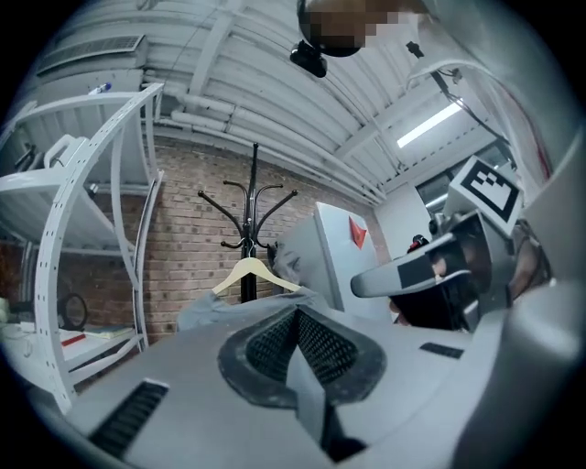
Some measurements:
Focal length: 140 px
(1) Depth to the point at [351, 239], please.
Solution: Around 704 mm
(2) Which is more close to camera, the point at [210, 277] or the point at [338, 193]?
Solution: The point at [210, 277]
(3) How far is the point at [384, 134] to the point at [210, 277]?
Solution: Around 2671 mm
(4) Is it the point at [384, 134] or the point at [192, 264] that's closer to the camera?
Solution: The point at [192, 264]
